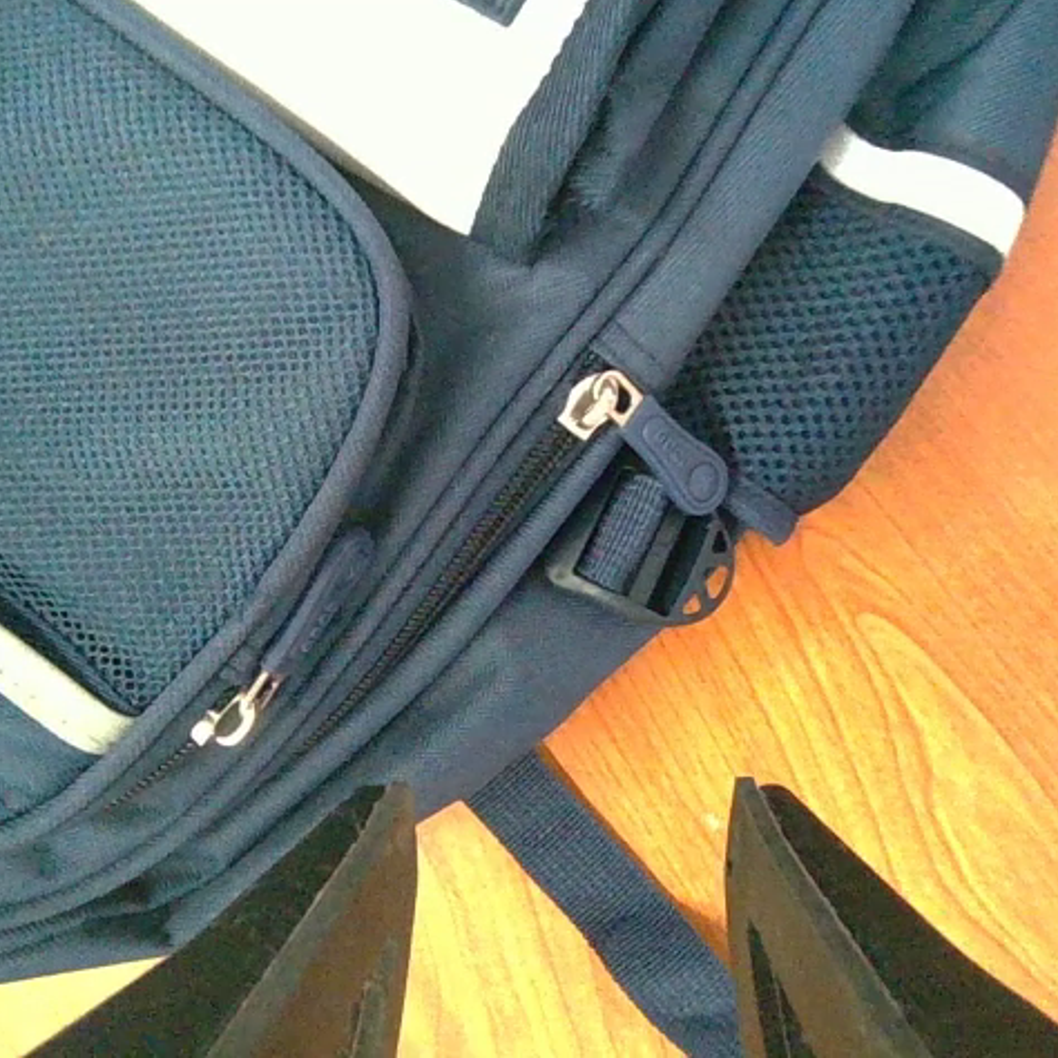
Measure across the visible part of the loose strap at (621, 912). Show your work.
Actual span: about 2.4 cm
Opposite edges: (588, 941), (658, 883)
Apparent span = sqrt((658 - 588)^2 + (941 - 883)^2) = 91 px
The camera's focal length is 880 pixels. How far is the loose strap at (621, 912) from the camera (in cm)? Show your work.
Depth = focal length * actual span / apparent span = 880 * 2.4 / 91 = 23.2 cm
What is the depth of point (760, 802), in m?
0.084
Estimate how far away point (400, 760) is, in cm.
19.1
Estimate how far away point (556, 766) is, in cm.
23.6
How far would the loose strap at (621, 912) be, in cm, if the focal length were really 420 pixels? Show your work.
Depth = focal length * actual span / apparent span = 420 * 2.4 / 91 = 11.1 cm
